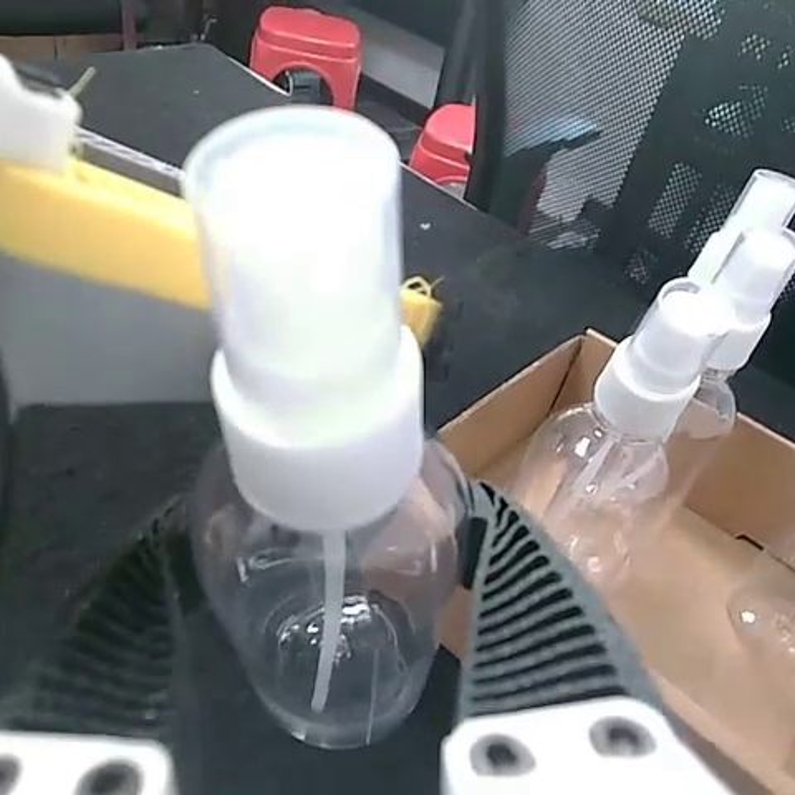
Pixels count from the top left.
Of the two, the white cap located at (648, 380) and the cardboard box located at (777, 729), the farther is the cardboard box.
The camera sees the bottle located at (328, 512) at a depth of 4.1 inches.
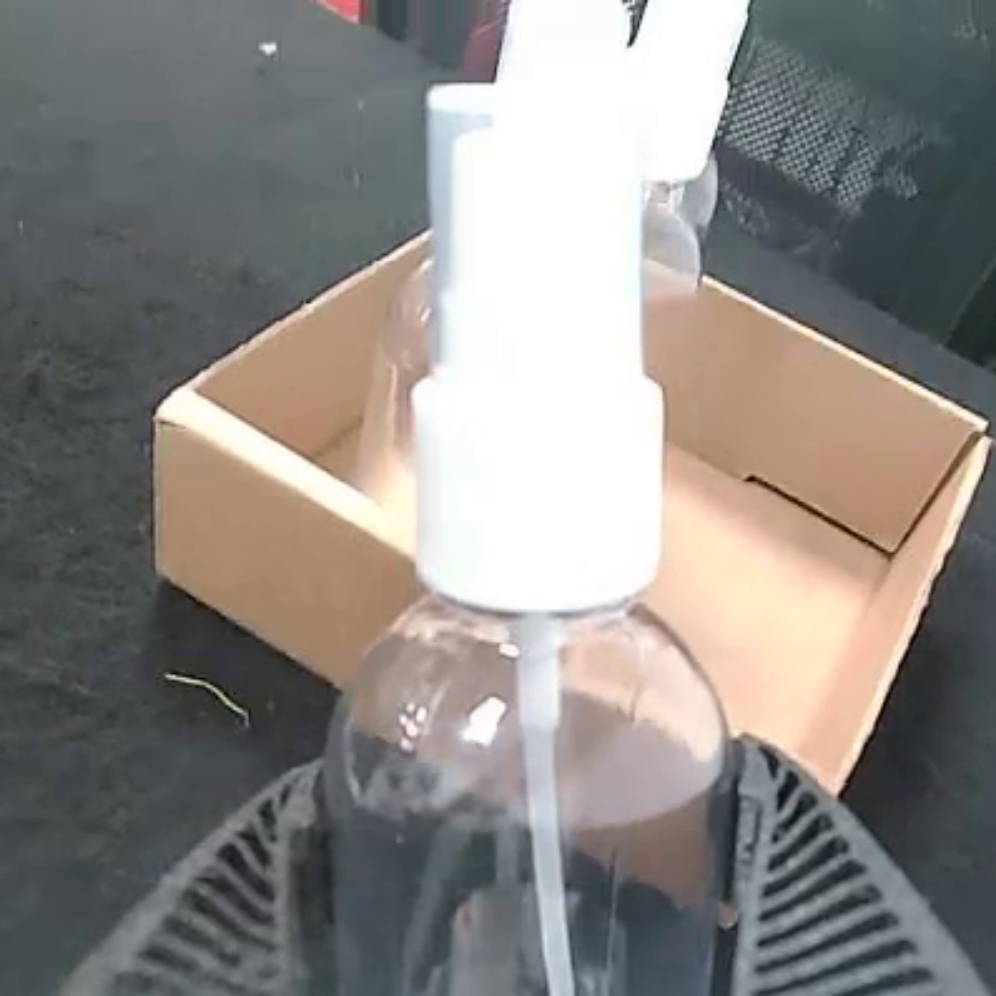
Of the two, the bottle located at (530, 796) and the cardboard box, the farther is the cardboard box.
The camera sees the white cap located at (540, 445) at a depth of 3.8 inches.
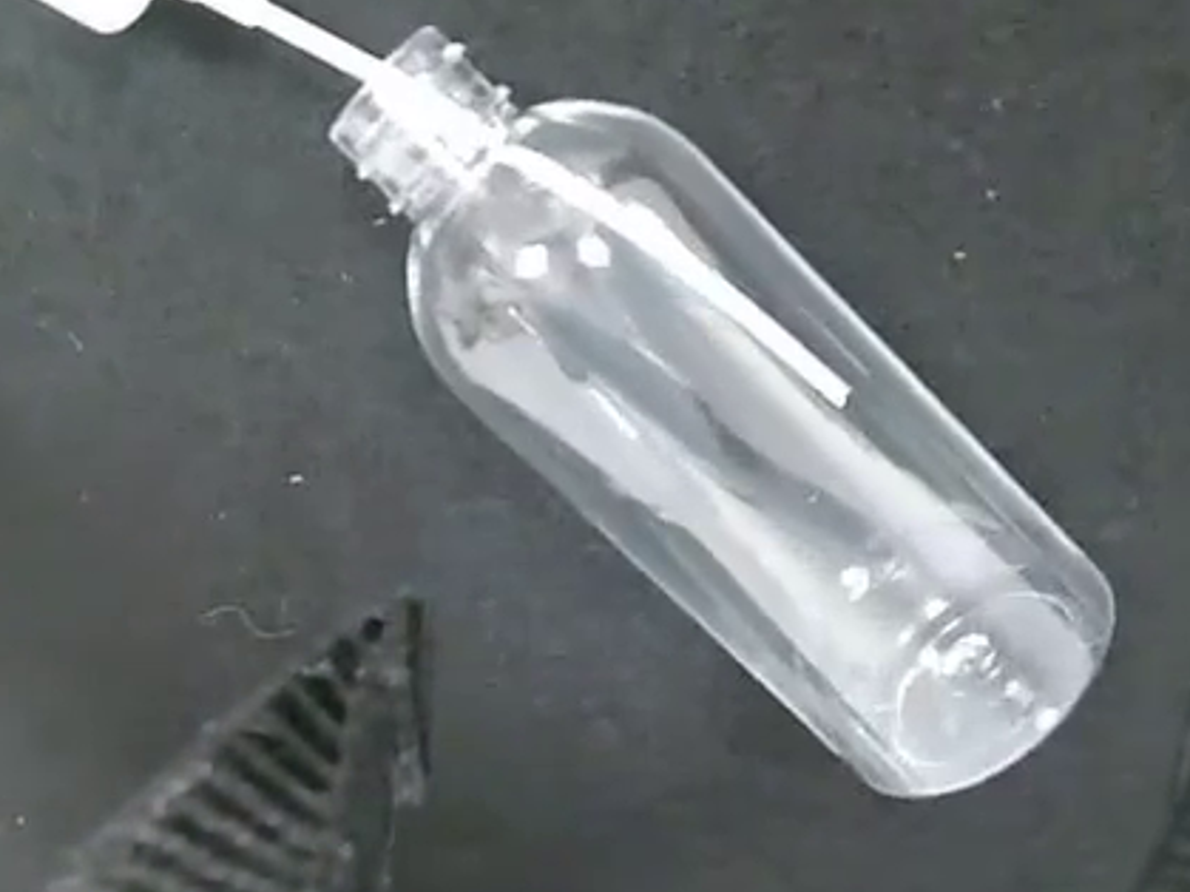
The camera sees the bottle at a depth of 6.9 inches.
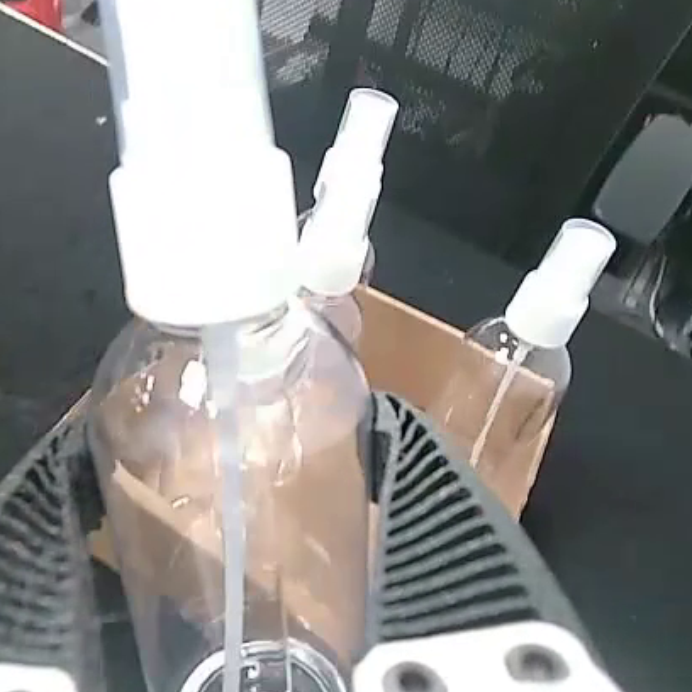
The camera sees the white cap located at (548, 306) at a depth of 10.2 inches.
